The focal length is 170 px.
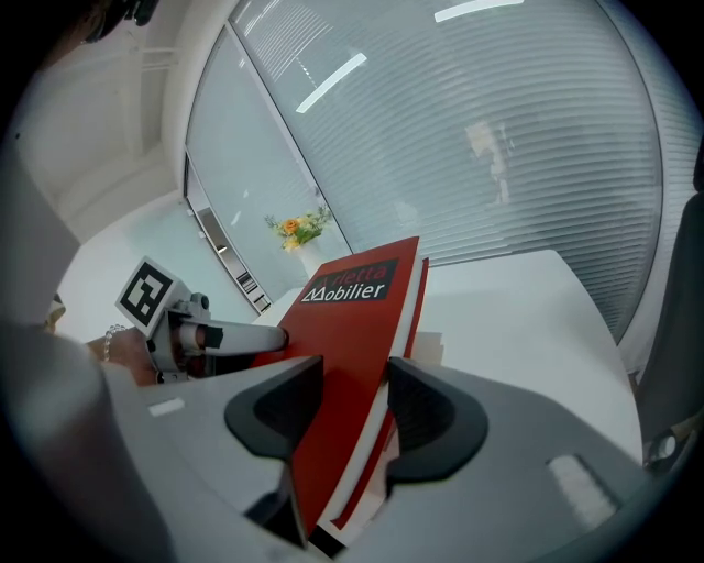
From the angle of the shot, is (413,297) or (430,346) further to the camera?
(430,346)

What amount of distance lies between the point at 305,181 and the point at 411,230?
421 millimetres

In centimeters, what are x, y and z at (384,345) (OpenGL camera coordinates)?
(2.1, -5.0, -11.0)

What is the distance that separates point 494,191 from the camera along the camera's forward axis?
1.008 feet

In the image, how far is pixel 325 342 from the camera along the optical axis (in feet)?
0.422

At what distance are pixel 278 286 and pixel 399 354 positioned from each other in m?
1.178

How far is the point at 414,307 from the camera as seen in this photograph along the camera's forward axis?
0.133 m

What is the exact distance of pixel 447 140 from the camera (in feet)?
0.986

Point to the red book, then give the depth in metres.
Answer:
(352, 330), 0.128 metres

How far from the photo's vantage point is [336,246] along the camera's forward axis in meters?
0.659

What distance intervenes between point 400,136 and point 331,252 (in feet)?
1.585

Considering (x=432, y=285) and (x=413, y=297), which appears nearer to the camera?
(x=413, y=297)

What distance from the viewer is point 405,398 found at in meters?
0.080

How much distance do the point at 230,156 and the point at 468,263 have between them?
1.187 meters

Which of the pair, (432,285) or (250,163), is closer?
(432,285)

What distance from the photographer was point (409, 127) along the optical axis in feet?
1.055

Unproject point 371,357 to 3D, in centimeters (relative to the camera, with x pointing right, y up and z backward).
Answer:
(1.2, -5.8, -10.9)

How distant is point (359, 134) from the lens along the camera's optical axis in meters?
0.389
